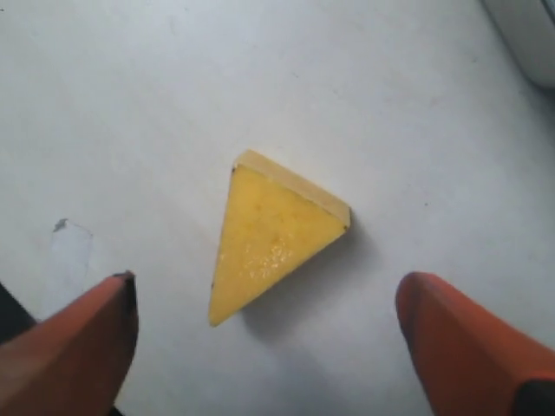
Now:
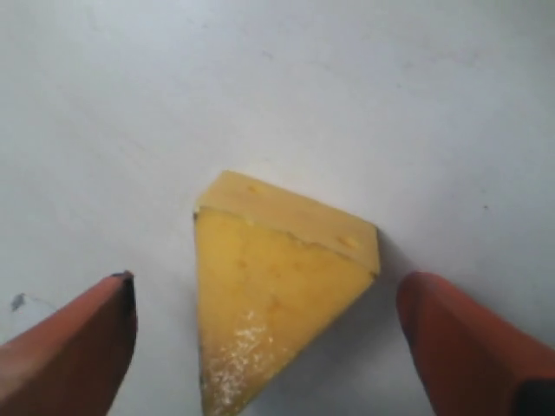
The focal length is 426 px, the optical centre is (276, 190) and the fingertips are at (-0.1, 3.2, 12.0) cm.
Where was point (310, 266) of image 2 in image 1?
[304, 216]
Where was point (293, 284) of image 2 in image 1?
[290, 227]
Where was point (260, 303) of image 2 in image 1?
[266, 237]
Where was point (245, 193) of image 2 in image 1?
[265, 164]
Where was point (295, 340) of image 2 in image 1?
[285, 265]
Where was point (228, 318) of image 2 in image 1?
[241, 243]
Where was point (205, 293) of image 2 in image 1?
[229, 223]
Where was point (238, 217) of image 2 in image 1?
[262, 176]
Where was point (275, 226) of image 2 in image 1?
[286, 186]
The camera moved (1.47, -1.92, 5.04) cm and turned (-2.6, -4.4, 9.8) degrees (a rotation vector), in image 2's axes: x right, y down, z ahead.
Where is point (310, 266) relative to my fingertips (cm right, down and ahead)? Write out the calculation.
In image 1: (304, 216)
Lens distortion: small
Without the rotation = (304, 216) rotated by (2.6, 4.4, -9.8) degrees = (339, 189)
Shift in y = 189 - 266 = -77 px
Pixels from centre = 189 - 190 = -1 px
Depth = (focal length * move down - pixels from centre * move ahead) / shift = (426 * (-1.92) - (-1) * 5.04) / (-77) = (-817.92 - (-5.04)) / (-77) = -812.88 / (-77) = 10.6 cm
Right of the camera = (x - centre x) * depth / focal length = (310 - 276) * 10.6 / 426 = 0.8 cm
Down from the camera = (y - centre y) * depth / focal length = (266 - 190) * 10.6 / 426 = 1.9 cm
From the fingertips = (right, down, depth) - fingertips = (0.8, 1.9, 10.6) - (-0.1, 3.2, 12.0) = (0.9, -1.3, -1.4) cm
Would closing now pinch that exact spot? maybe
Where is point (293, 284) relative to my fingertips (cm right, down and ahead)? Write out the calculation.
In image 1: (290, 227)
Lens distortion: small
Without the rotation = (290, 227) rotated by (2.6, 4.4, -9.8) degrees = (327, 202)
Shift in y = 202 - 284 = -82 px
Pixels from centre = 202 - 190 = 12 px
Depth = (focal length * move down - pixels from centre * move ahead) / shift = (426 * (-1.92) - 12 * 5.04) / (-82) = (-817.92 - 60.48) / (-82) = -878.4 / (-82) = 10.7 cm
Right of the camera = (x - centre x) * depth / focal length = (293 - 276) * 10.7 / 426 = 0.4 cm
Down from the camera = (y - centre y) * depth / focal length = (284 - 190) * 10.7 / 426 = 2.4 cm
From the fingertips = (right, down, depth) - fingertips = (0.4, 2.4, 10.7) - (-0.1, 3.2, 12.0) = (0.5, -0.8, -1.3) cm
Would closing now pinch that exact spot? maybe
